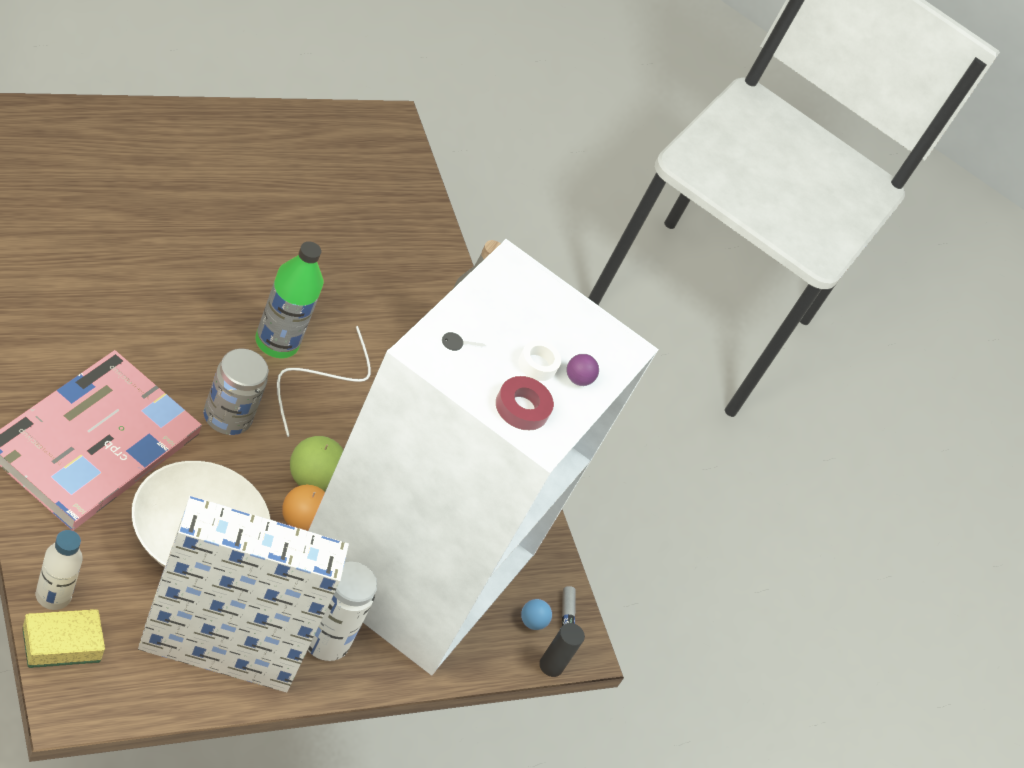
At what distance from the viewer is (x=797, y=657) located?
3789 millimetres

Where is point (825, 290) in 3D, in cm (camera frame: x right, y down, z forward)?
(70.1, -20.9, 429.7)

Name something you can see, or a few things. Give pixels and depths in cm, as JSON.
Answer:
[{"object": "book", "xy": [94, 439], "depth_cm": 261.4}, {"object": "bottle", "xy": [291, 303], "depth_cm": 274.3}]

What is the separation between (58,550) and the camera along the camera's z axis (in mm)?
2378

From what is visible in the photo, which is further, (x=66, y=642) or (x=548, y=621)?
(x=548, y=621)

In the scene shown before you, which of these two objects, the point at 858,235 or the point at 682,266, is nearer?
the point at 858,235

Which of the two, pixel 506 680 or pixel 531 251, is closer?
pixel 506 680

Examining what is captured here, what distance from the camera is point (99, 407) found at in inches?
104.30

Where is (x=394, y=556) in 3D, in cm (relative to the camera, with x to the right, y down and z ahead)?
(-15.2, 22.3, 248.1)

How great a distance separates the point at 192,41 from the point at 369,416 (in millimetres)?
2188

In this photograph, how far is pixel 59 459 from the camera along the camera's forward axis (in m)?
2.577

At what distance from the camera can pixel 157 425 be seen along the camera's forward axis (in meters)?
2.662

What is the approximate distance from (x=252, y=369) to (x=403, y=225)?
20.72 inches

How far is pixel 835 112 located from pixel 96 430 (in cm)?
278.6

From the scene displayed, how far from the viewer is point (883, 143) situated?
4900 mm

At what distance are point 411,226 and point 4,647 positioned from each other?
3.282 ft

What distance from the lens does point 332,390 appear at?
2.831 meters

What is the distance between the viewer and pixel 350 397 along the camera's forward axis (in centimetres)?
283.4
